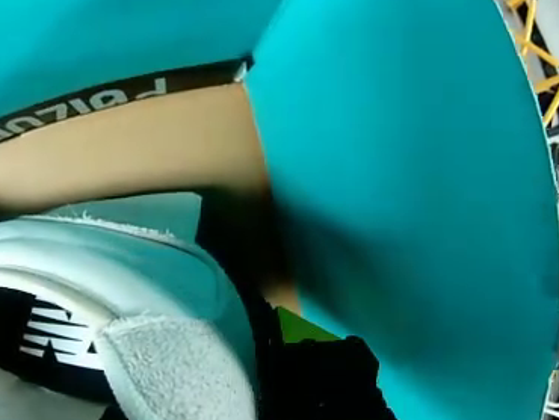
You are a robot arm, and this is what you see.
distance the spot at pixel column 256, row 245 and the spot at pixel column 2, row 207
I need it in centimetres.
15.3 cm.
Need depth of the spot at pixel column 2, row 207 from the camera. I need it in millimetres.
133 mm.
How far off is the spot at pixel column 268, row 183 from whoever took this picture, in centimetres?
17.8 cm.
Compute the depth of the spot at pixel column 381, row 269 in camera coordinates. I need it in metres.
0.095 m.
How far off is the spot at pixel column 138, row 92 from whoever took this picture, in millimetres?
145 mm.
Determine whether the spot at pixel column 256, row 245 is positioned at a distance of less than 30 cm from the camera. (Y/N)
Y.
